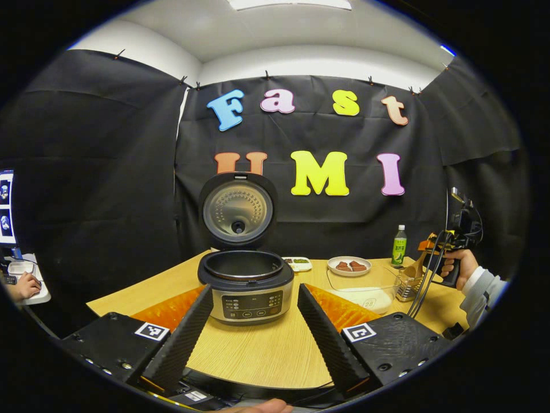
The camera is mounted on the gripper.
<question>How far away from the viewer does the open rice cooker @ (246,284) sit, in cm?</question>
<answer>approx. 30.1 cm</answer>
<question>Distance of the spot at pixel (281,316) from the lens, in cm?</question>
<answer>approx. 34.6 cm</answer>
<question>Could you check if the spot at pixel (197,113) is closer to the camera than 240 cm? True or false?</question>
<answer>true</answer>
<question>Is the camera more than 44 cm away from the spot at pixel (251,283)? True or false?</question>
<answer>false</answer>
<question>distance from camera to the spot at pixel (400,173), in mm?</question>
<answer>approx. 885 mm</answer>
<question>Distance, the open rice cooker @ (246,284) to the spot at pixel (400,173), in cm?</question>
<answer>approx. 106.2 cm</answer>
